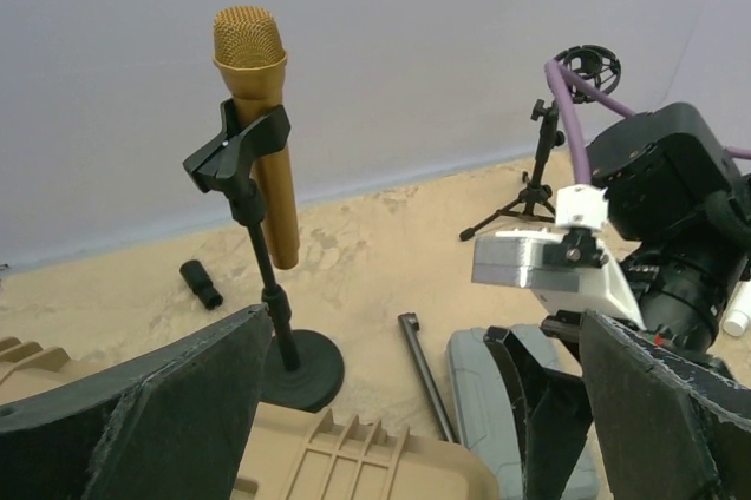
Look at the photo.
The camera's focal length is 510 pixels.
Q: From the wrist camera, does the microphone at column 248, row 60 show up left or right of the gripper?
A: I'm going with left.
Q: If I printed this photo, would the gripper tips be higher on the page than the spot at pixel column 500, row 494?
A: Yes.
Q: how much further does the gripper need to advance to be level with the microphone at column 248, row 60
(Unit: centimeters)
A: The microphone at column 248, row 60: 23.5 centimeters.
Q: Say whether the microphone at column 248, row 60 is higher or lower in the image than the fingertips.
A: In the image, the microphone at column 248, row 60 appears higher than the fingertips.
